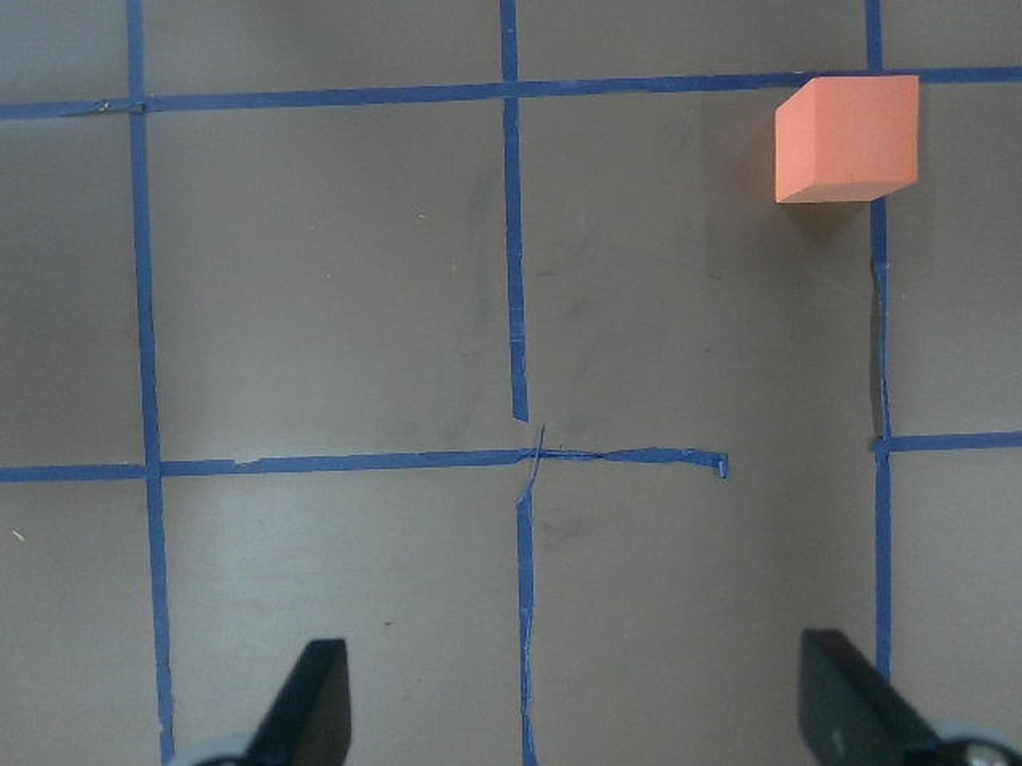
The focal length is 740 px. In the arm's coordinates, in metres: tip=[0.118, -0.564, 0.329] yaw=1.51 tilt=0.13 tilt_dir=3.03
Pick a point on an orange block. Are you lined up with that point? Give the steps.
Orange block: pixel (847, 128)
Going straight down, the gripper lands at: (534, 483)
Error right in the picture ≈ 0.182 m
Error up in the picture ≈ 0.207 m
Picture right, in the arm's axes = (cos(yaw), sin(yaw)) = (cos(1.51), sin(1.51)) = (0.061, 0.998)
Picture up, in the arm's axes = (-sin(yaw), cos(yaw)) = (-0.998, 0.061)
Move = error right × picture right + error up × picture up = 0.182 × (0.061, 0.998) + 0.207 × (-0.998, 0.061) = (-0.195, 0.194) m
Goal = tip + move = (0.118, -0.564) + (-0.195, 0.194) = (-0.077, -0.370) m
Length of the move = √((-0.195)² + 0.194²) = 0.275 m
Lined up (within 0.02 m)? 0.275 ≥ 0.02, so no
